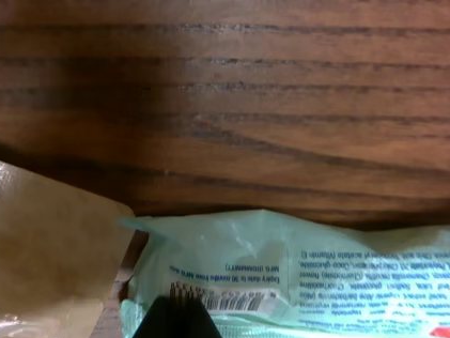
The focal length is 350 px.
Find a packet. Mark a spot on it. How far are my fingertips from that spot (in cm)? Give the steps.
Where the fingertips would meet: at (173, 315), depth ≈ 9.5 cm
Packet: at (409, 283), depth ≈ 9.0 cm
Ahead = object depth − fingertip depth = 9.0 − 9.5 = -0.5 cm
Right of the fingertips ≈ 6.2 cm
Down from the fingertips ≈ -1.0 cm
Total distance = √(ahead² + right² + down²) = √((-0.5)² + 6.2² + (-1.0)²) = 6.3 cm
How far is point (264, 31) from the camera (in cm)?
8.6
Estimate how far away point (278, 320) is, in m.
0.096
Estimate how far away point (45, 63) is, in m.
0.082
